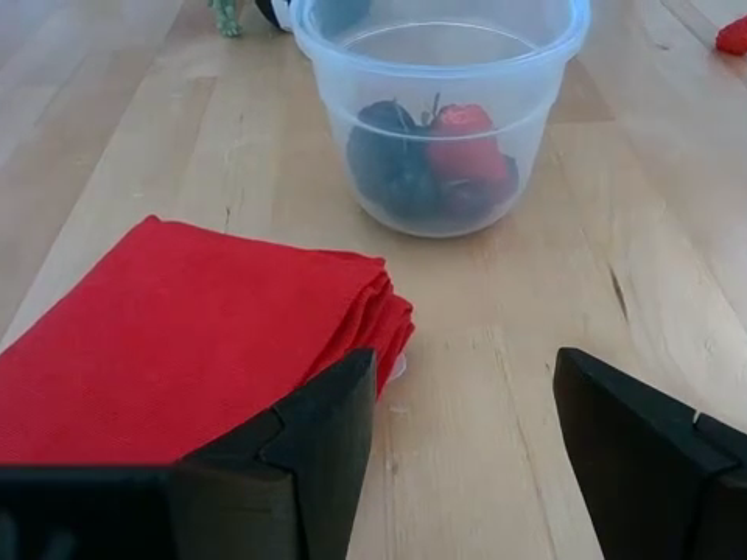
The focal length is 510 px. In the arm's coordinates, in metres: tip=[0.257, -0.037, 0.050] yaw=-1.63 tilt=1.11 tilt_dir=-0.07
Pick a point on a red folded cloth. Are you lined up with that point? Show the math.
Red folded cloth: pixel (171, 358)
Going straight down, the gripper lands at: (455, 485)
Offset right in the image ≈ -0.084 m
Offset up in the image ≈ 0.024 m
Image right, in the arm's axes = (cos(yaw), sin(yaw)) = (cos(-1.63), sin(-1.63)) = (-0.059, -0.998)
Image up, in the arm's axes = (-sin(yaw), cos(yaw)) = (0.998, -0.059)
Move = offset right × image right + offset up × image up = -0.084 × (-0.059, -0.998) + 0.024 × (0.998, -0.059) = (0.029, 0.082) m
New position = tip + move = (0.257, -0.037) + (0.029, 0.082) = (0.286, 0.045) m
Distance to move = √(0.029² + 0.082²) = 0.087 m
Lined up (within 0.02 m)? 0.087 ≥ 0.02, so no
